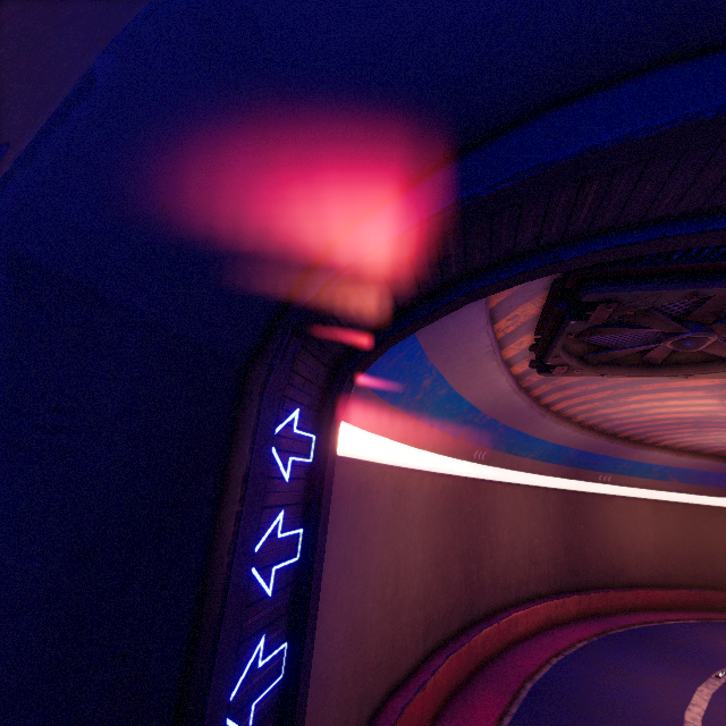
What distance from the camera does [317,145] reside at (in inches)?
133

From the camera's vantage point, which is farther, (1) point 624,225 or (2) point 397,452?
(2) point 397,452

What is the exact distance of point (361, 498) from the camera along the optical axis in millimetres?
9328

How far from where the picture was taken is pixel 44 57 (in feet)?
7.40

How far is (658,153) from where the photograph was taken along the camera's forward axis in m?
3.97

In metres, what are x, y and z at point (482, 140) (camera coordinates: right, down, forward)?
(1.39, -2.58, 4.20)

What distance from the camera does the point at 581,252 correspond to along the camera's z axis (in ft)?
18.6

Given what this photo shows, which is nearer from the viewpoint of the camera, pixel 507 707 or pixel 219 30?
pixel 219 30

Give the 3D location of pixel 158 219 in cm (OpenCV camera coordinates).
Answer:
(-151, -106, 268)

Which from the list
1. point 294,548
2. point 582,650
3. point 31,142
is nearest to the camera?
point 31,142

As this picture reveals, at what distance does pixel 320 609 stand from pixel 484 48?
8.99 m

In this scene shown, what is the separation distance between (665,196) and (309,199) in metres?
4.90

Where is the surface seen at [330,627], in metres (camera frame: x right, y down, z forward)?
(-0.69, 5.63, 7.71)

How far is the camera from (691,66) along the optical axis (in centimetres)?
379

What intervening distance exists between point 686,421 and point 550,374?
16040 mm

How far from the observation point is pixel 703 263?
5.82 meters

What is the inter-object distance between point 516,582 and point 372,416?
702 inches

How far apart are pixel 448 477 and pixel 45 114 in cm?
1613

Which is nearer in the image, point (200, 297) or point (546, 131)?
point (200, 297)

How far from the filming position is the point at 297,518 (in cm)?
537

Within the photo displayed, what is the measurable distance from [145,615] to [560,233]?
674cm

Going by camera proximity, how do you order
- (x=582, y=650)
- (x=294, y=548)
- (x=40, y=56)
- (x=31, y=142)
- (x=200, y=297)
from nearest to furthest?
(x=31, y=142)
(x=40, y=56)
(x=200, y=297)
(x=294, y=548)
(x=582, y=650)

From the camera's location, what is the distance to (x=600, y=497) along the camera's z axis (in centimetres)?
2745
